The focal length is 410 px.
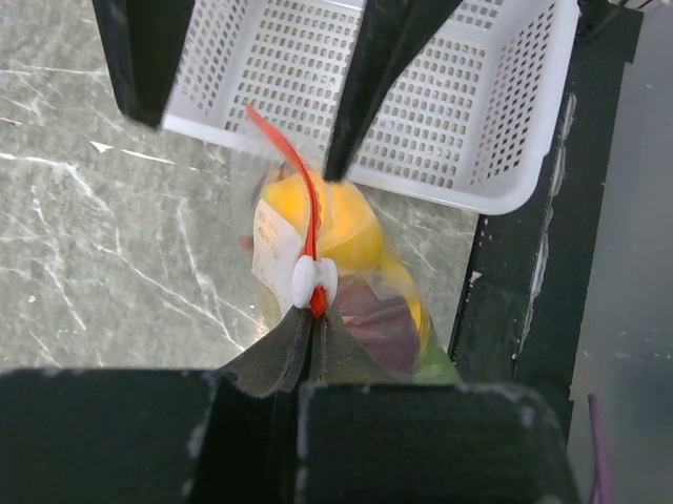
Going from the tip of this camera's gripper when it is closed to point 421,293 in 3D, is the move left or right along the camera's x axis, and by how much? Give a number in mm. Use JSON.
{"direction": "right", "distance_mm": 95}

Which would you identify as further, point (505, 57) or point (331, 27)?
point (331, 27)

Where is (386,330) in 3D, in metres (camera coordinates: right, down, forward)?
(0.029, 0.043, 0.237)

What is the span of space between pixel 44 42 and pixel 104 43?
513 millimetres

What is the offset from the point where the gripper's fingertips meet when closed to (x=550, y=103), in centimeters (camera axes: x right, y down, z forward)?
(18.5, -14.3, 18.9)

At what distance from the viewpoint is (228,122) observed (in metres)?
0.454

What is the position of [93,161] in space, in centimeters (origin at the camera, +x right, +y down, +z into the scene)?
(-26.5, -10.3, 44.7)

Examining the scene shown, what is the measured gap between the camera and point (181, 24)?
0.337 ft

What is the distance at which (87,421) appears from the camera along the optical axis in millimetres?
31

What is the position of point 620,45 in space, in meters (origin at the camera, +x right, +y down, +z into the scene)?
(0.322, -0.236, 0.459)

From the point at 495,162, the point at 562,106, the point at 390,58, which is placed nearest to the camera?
the point at 390,58

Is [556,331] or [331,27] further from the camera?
[331,27]

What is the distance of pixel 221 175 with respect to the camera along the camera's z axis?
44.4 cm

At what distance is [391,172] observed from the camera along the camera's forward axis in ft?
1.435

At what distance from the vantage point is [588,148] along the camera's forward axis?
0.442 meters

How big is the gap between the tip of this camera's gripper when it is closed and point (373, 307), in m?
0.091

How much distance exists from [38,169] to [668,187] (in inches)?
26.83

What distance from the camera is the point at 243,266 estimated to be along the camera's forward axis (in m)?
0.431

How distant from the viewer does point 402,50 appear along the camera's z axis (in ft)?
0.271

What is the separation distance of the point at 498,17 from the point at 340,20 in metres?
0.172

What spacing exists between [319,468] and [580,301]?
46.6 centimetres

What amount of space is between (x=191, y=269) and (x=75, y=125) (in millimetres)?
213

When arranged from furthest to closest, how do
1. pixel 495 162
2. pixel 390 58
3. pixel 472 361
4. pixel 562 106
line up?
pixel 562 106 → pixel 472 361 → pixel 495 162 → pixel 390 58

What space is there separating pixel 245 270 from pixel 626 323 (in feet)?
1.295

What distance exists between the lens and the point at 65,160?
0.447m

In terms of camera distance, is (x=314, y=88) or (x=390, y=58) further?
(x=314, y=88)

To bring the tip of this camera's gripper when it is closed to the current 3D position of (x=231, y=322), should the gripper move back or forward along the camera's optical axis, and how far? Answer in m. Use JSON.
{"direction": "forward", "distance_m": 0.273}
